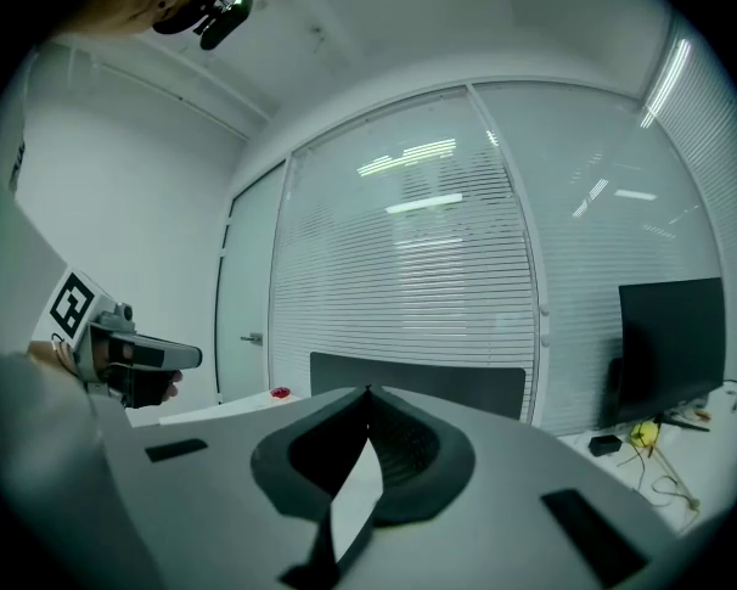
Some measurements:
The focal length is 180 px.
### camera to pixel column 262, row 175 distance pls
1259 mm

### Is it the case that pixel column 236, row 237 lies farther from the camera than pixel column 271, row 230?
yep

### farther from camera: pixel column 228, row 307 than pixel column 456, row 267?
yep

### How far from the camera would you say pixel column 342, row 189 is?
848 mm

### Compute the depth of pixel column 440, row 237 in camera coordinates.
611 mm

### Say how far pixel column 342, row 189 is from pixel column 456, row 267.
670 mm

